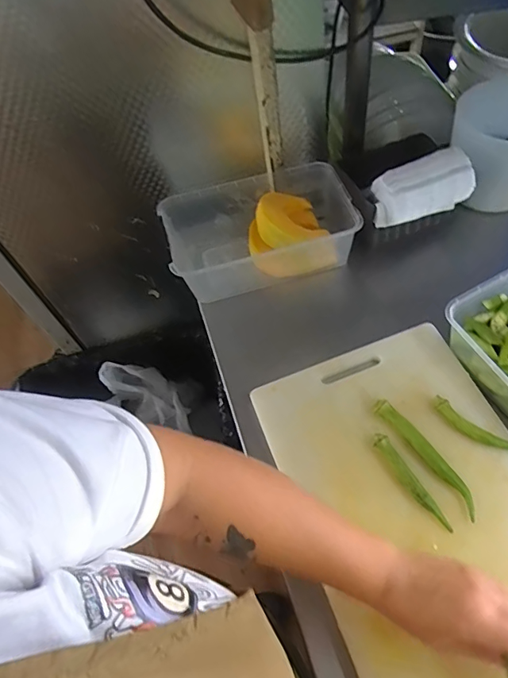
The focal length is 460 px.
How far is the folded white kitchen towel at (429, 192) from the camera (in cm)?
62.5
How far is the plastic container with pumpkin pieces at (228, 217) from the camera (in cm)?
64.6
